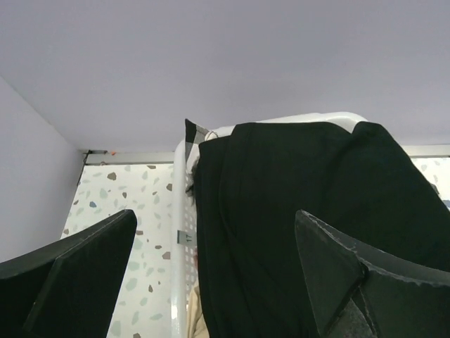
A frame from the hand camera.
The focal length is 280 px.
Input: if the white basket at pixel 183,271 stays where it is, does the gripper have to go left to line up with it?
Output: yes
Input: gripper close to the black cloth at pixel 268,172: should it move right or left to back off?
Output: left
